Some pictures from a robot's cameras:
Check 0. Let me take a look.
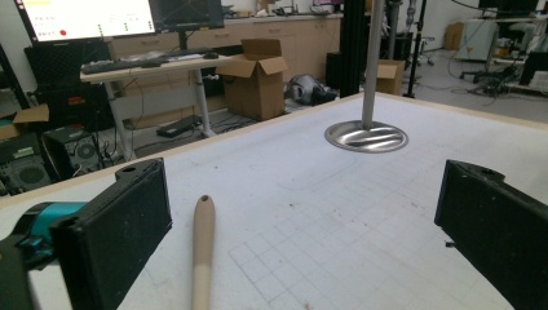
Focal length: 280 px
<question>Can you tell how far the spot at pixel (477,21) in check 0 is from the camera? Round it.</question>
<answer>380 cm</answer>
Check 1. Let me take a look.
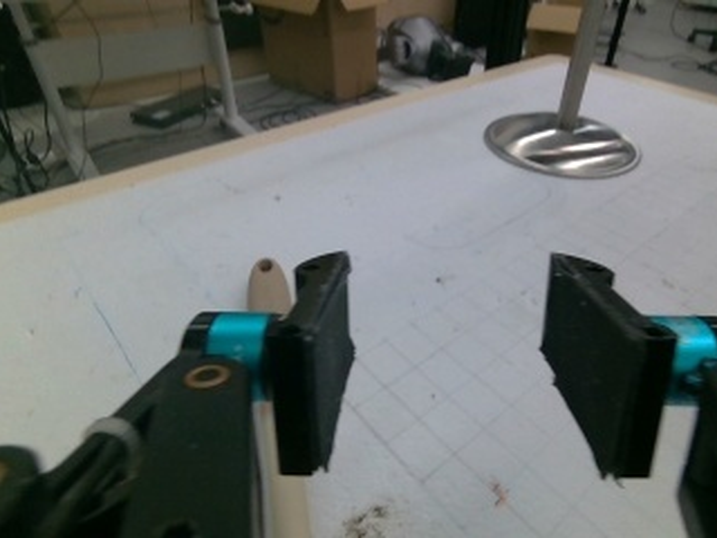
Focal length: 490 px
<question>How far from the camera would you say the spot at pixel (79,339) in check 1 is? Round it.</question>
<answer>27 cm</answer>
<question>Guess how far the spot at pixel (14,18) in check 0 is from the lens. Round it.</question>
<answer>231 cm</answer>
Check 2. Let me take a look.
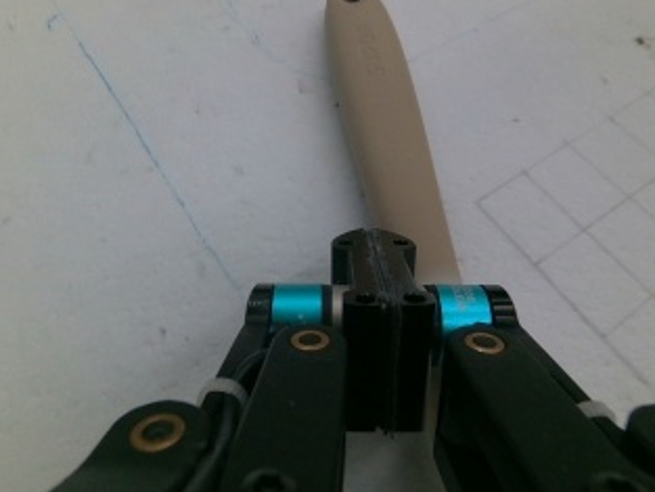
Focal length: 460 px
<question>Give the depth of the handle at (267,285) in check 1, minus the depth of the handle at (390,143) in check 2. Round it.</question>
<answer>16 cm</answer>
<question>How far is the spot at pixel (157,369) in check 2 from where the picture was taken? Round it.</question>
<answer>11 cm</answer>
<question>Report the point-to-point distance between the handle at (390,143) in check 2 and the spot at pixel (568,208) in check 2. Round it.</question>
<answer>6 cm</answer>
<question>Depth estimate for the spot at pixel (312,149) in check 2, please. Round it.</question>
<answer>14 cm</answer>
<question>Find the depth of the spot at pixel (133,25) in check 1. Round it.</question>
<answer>197 cm</answer>
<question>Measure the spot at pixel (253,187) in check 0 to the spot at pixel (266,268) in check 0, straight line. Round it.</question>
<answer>14 cm</answer>
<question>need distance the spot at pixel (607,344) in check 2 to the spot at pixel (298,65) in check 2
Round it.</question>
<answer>13 cm</answer>
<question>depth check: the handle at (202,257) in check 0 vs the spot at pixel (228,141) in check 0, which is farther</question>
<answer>the spot at pixel (228,141) in check 0</answer>
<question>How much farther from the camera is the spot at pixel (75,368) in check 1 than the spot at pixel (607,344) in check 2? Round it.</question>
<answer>15 cm</answer>
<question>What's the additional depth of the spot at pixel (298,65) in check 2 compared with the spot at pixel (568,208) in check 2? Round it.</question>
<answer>3 cm</answer>
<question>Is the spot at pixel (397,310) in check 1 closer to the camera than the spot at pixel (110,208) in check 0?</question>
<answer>no</answer>
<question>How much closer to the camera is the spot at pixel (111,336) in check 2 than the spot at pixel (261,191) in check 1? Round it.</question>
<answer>28 cm</answer>
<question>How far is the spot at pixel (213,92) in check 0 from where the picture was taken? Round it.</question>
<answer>273 cm</answer>
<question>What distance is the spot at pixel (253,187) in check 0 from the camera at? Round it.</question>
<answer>39 cm</answer>
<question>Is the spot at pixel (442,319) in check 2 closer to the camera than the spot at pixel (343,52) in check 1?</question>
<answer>yes</answer>
